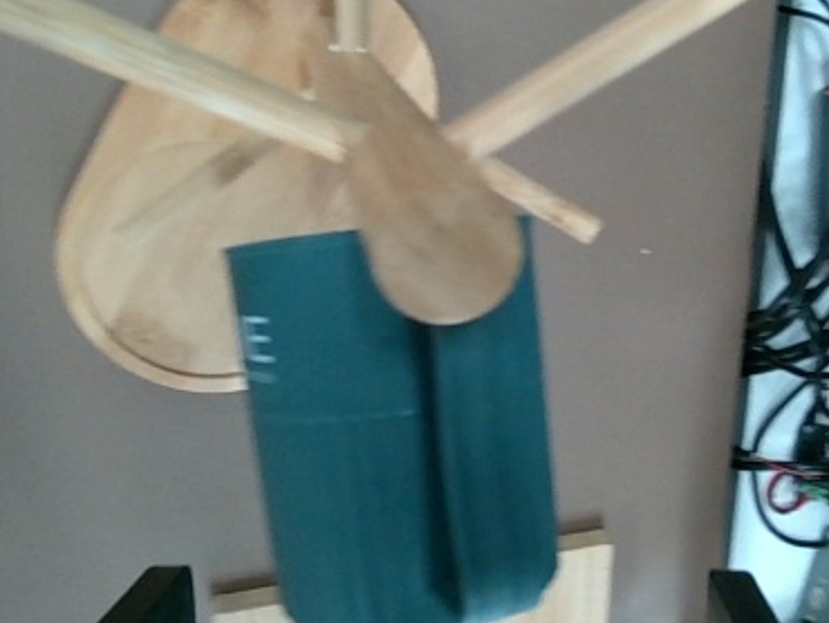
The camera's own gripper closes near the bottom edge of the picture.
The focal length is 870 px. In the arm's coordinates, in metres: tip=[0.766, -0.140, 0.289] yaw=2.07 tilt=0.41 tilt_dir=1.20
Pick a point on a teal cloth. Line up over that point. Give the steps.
Teal cloth: at (390, 429)
Where the gripper would land: (425, 543)
Offset right in the picture ≈ -0.004 m
Offset up in the picture ≈ 0.022 m
Picture right, in the arm's axes = (cos(yaw), sin(yaw)) = (cos(2.07), sin(2.07)) = (-0.479, 0.878)
Picture up, in the arm's axes = (-sin(yaw), cos(yaw)) = (-0.878, -0.479)
Move = offset right × picture right + offset up × picture up = -0.004 × (-0.479, 0.878) + 0.022 × (-0.878, -0.479) = (-0.017, -0.014) m
Target = tip + move = (0.766, -0.140) + (-0.017, -0.014) = (0.749, -0.154) m
Length of the move = √((-0.017)² + (-0.014)²) = 0.022 m
Lined up to begin with (within 0.02 m)? 0.022 ≥ 0.02, so no
